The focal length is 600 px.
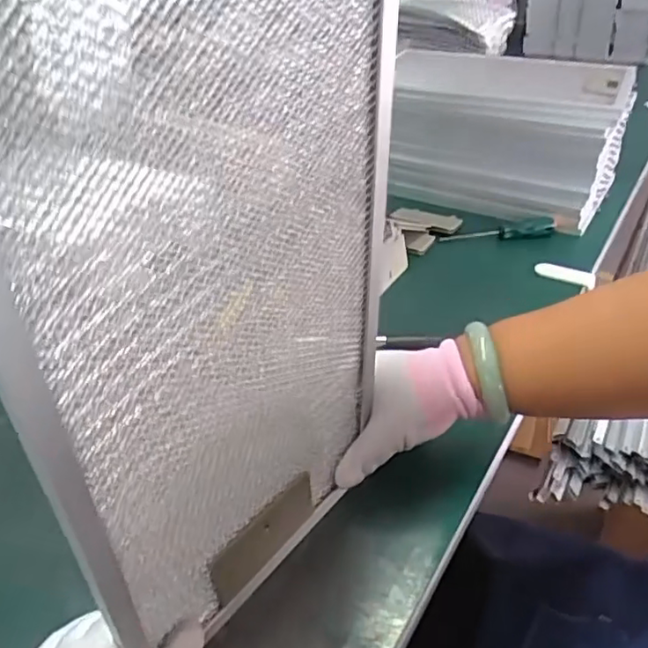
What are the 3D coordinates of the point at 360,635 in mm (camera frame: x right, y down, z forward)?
(21, 182, 348)

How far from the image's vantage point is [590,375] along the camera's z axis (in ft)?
1.25

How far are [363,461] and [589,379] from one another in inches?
6.20

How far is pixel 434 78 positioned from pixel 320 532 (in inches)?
21.98

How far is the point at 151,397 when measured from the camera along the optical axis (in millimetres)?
412

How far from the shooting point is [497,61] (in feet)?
2.58

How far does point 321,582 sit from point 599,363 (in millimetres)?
222

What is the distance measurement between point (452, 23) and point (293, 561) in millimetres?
1319

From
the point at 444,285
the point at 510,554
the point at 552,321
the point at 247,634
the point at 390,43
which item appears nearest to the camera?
the point at 390,43

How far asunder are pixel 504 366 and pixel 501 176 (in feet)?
1.33

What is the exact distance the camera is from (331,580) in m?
0.37

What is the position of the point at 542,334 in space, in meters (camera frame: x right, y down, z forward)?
(0.143, 0.007, 0.388)

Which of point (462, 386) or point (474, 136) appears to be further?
point (474, 136)

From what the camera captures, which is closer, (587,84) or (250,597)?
(250,597)

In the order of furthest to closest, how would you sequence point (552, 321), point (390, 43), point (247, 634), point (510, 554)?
point (510, 554)
point (552, 321)
point (247, 634)
point (390, 43)

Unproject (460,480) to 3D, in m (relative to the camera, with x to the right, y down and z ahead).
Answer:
(0.102, 0.116, 0.443)

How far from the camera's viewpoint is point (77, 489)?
0.22 metres

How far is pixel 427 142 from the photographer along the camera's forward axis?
759mm

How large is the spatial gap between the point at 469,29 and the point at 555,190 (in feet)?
2.77

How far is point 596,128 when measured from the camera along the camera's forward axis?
0.66 meters

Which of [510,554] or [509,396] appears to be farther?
[510,554]

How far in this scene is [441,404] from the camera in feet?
1.33

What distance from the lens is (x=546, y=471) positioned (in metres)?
0.65
